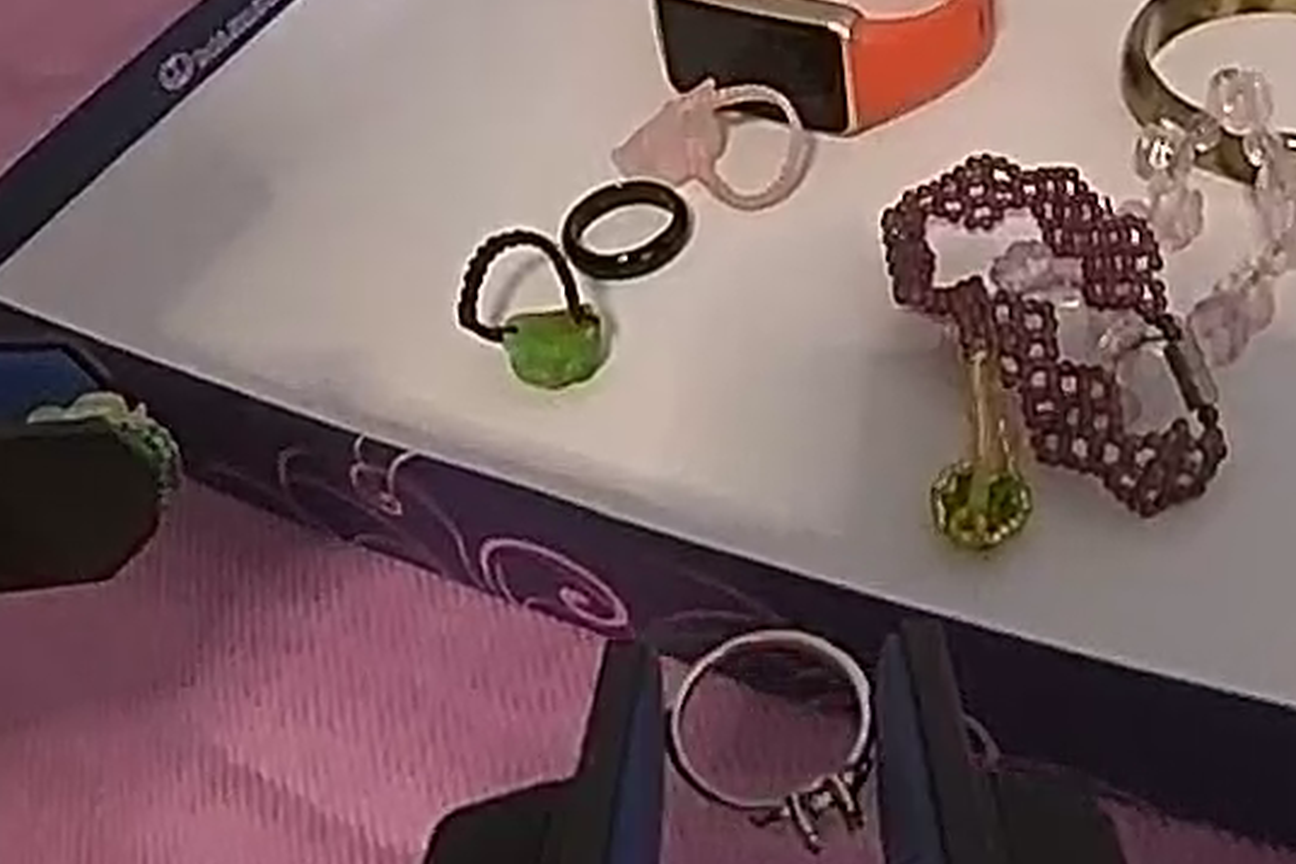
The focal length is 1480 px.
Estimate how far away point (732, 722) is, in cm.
18.5
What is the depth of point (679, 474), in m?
0.217
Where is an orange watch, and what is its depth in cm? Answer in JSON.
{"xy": [730, 27], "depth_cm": 26.4}
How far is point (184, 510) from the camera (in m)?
0.227
